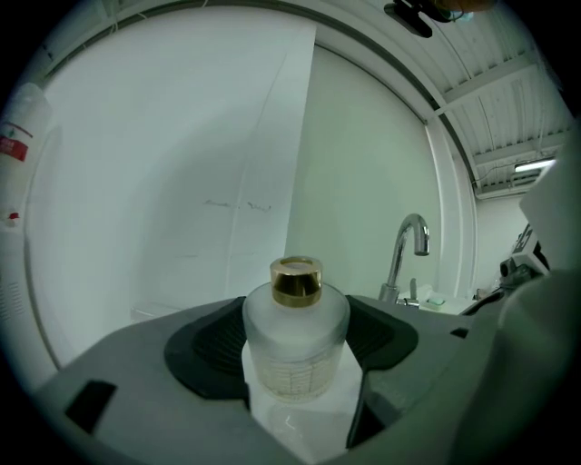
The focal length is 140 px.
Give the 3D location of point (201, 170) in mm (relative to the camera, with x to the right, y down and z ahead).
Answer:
(-160, -110, 208)

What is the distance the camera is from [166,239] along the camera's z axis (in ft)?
0.612

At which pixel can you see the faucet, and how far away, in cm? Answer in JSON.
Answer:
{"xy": [397, 253], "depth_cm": 26.6}

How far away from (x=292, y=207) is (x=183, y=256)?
0.309 meters

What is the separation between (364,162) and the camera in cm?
53.7

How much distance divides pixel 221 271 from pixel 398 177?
0.920m

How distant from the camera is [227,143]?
22.2 centimetres

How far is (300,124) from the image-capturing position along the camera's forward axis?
267 millimetres

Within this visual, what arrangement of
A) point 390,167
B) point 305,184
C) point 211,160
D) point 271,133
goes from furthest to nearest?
point 390,167 → point 305,184 → point 271,133 → point 211,160

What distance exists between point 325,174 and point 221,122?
360 mm

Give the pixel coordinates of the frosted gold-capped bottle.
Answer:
(296, 338)

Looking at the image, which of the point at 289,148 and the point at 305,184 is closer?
the point at 289,148

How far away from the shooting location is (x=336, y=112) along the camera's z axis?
0.513m

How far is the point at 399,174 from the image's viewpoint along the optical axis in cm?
63.8

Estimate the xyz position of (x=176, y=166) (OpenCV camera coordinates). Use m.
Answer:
(-0.209, -0.119, 0.193)

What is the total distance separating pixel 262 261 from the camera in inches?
9.21

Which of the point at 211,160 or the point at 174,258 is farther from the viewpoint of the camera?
the point at 211,160

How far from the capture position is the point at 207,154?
211 millimetres

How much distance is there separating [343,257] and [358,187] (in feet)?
0.943
